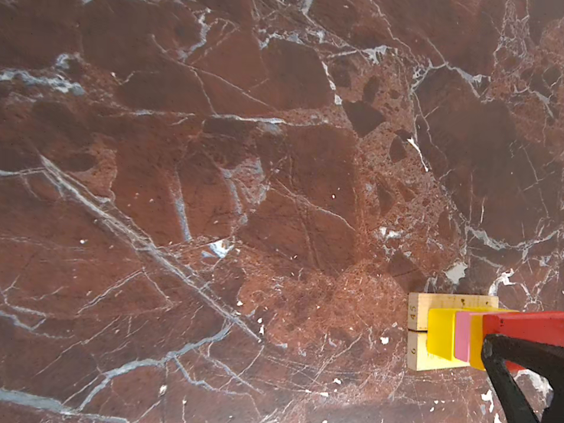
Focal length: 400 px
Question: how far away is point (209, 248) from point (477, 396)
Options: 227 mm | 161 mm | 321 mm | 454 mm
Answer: 227 mm

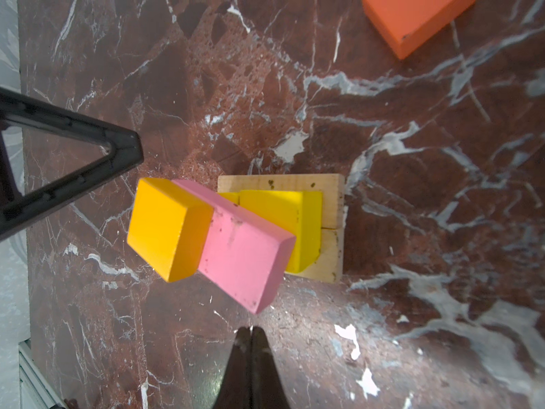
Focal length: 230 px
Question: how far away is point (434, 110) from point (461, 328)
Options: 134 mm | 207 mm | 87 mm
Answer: 87 mm

